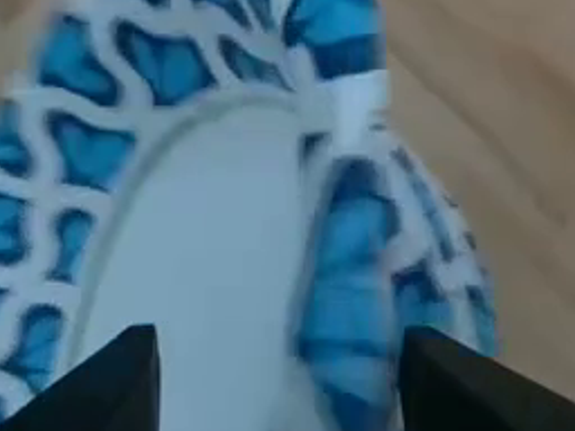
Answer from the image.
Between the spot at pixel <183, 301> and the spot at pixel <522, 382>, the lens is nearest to the spot at pixel <522, 382>.
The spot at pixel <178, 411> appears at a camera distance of 19.4 cm.
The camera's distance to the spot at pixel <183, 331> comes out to 19.9 cm.
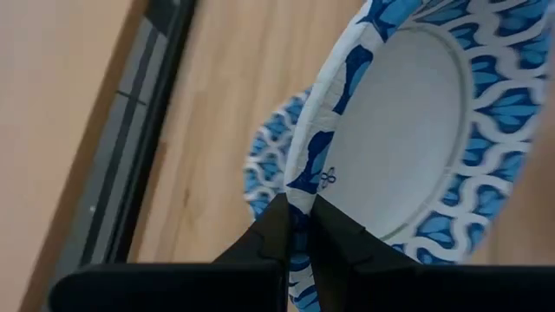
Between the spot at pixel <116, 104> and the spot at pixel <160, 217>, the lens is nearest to the spot at pixel <160, 217>.
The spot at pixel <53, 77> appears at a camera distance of 43.5 cm.
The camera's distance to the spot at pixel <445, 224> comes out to 15.9 cm.
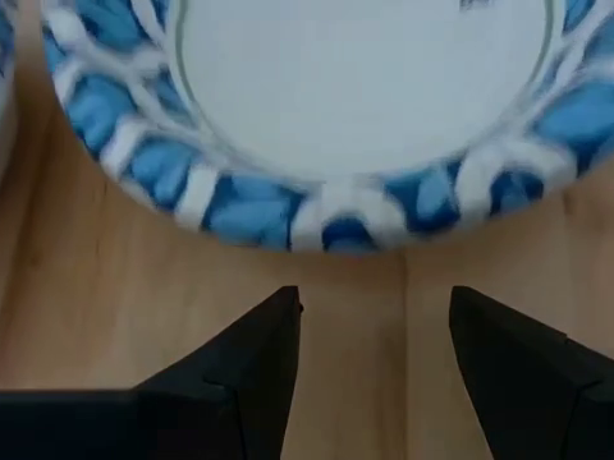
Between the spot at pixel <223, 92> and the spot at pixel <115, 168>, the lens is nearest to the spot at pixel <115, 168>.
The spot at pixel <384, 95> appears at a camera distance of 13.7 cm.
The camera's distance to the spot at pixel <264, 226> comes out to 9.5 cm.
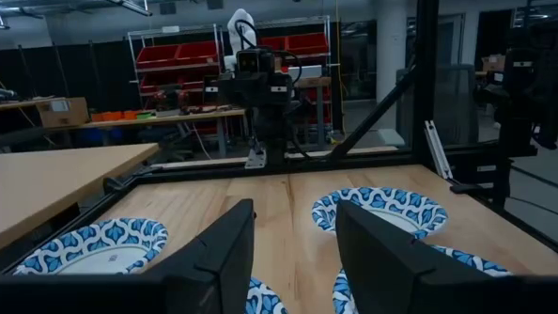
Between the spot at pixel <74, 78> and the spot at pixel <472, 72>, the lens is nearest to the spot at pixel <472, 72>.
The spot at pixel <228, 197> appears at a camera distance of 65.8 cm.
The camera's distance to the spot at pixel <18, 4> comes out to 436.6 cm.
